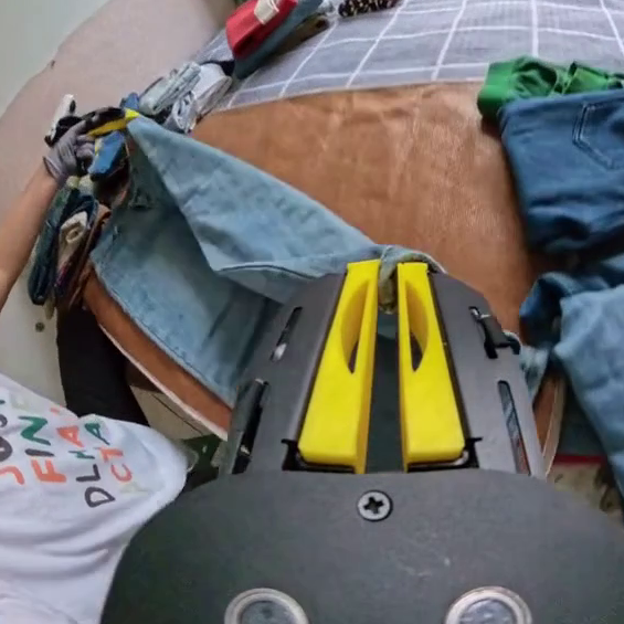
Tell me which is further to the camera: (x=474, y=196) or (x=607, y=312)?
(x=474, y=196)

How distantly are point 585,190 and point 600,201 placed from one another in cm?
2.6

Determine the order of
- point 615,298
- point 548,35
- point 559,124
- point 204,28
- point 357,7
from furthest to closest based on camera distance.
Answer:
1. point 204,28
2. point 357,7
3. point 548,35
4. point 559,124
5. point 615,298

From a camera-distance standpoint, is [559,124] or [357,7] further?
[357,7]

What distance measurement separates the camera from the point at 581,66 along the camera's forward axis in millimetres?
325

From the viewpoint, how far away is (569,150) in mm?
321

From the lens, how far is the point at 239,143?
91.1 cm

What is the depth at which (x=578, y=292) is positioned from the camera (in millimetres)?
288

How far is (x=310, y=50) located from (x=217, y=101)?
45.1 centimetres

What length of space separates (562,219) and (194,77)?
1555 millimetres

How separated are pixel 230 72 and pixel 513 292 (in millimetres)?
1461

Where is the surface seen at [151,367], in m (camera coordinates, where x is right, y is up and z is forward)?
(-0.407, -0.141, 0.755)

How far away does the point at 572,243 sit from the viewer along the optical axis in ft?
1.011

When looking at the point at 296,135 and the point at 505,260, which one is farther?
the point at 296,135

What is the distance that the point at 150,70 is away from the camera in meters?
1.763

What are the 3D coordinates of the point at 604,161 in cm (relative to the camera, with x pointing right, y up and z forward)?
(42.3, 22.0, 28.5)

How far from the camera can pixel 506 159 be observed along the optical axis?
1.474 feet

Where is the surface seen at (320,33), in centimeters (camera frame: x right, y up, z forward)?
(-4.4, 113.3, 98.6)

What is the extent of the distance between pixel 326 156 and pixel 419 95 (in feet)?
0.914

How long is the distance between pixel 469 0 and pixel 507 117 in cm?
83.6

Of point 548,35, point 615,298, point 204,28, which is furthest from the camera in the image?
point 204,28

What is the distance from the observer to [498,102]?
42.3 cm

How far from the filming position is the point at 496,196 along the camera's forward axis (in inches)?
17.53
